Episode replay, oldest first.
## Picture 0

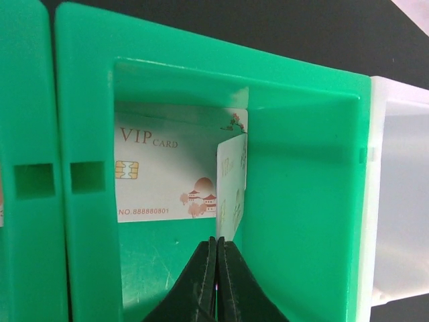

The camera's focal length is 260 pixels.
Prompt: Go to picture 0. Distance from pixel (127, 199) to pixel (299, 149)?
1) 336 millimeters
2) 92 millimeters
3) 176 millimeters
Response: 2

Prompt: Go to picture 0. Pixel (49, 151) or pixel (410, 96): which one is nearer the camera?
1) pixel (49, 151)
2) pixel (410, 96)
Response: 1

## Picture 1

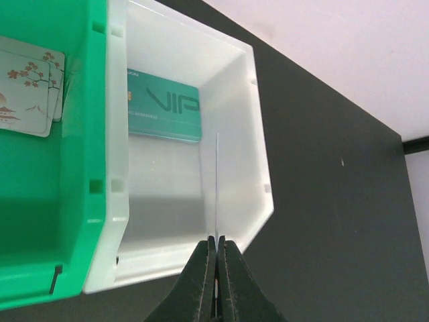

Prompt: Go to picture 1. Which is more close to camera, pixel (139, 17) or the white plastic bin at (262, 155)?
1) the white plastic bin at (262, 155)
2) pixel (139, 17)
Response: 2

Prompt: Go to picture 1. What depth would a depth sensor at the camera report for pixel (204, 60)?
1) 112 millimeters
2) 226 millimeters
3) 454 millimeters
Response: 2

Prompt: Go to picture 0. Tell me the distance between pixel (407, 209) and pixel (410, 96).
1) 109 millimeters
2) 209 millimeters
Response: 1

